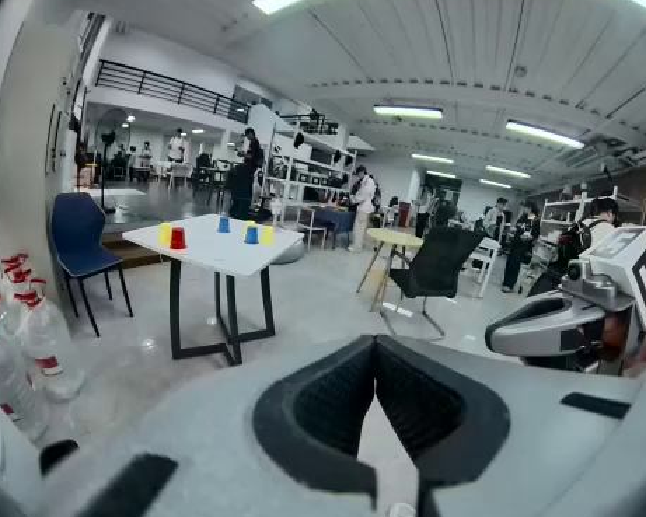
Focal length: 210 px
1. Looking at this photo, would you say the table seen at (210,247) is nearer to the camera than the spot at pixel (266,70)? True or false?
true
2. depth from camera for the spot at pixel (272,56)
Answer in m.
Around 2.440 m.
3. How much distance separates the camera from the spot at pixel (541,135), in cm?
Somewhere near 166.0 cm.
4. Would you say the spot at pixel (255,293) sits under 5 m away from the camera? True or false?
true
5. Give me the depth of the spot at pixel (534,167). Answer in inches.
Somewhere near 132.8 in.
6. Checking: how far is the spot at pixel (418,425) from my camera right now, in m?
Maybe 0.070 m.
